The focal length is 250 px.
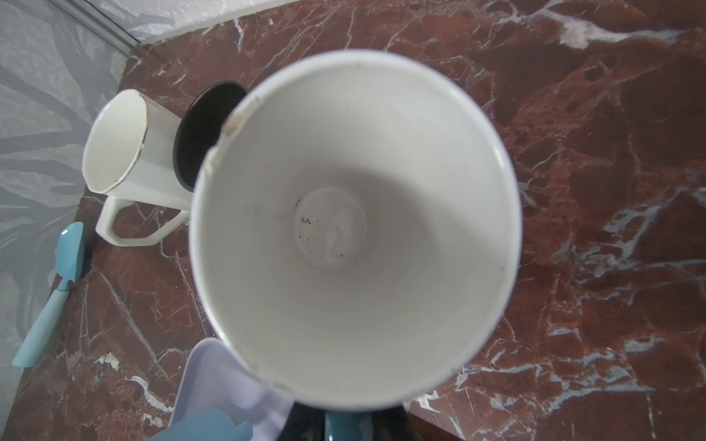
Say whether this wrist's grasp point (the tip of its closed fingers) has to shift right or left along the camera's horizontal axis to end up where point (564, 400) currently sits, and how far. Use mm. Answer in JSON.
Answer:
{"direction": "right", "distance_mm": 136}

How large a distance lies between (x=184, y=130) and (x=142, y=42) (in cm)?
45.5

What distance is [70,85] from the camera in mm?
453

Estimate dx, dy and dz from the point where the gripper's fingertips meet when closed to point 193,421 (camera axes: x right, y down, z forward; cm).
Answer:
(-13.3, 11.6, 12.7)

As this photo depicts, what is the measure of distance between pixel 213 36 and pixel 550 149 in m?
0.453

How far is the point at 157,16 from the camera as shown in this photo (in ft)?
1.448

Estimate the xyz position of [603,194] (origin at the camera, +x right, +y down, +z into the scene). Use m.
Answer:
(0.171, -0.018, 0.163)

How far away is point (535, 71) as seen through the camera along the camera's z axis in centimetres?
19.3

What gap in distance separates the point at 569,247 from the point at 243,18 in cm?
45.4

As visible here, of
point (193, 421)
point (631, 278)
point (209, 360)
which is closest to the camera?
point (631, 278)

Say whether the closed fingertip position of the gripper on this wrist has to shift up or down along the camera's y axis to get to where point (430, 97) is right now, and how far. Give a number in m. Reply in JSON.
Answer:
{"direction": "up", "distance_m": 0.079}

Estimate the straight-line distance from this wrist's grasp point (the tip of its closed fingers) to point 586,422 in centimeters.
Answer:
16.4

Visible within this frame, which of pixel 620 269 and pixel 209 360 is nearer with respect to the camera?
pixel 620 269

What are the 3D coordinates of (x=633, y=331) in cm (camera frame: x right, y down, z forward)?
(17.0, 6.0, 14.6)

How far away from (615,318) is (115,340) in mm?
505

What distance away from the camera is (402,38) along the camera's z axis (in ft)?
0.805

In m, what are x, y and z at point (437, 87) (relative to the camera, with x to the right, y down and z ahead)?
(0.022, -0.030, 0.059)

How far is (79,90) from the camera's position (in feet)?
1.521

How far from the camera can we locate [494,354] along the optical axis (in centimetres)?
16.9

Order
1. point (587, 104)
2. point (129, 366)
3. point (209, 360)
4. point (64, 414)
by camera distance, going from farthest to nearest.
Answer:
point (64, 414), point (129, 366), point (209, 360), point (587, 104)

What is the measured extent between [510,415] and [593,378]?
2.07 inches

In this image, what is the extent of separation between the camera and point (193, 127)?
0.200m

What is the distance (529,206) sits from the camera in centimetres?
17.8

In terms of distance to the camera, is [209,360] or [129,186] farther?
[209,360]

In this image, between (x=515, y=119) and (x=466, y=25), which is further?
(x=466, y=25)

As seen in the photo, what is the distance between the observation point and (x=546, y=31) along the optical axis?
19.6 cm

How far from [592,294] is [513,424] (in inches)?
3.61
